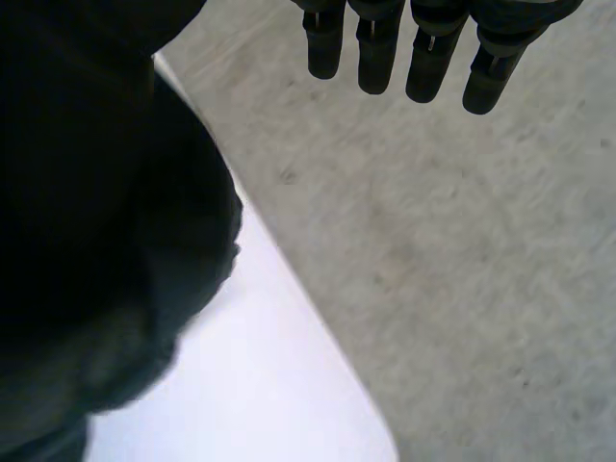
I'd like the distance from the camera to the point at (391,197).
~0.542 metres.

Let me know whether the point at (314,333) is farther from the camera than 0.84 metres. Return a boolean.
False

The point at (576,44) — depth?
~0.466 metres.

Checking: how far is the point at (576,44) from the point at (556,49)?
~0.021 metres.

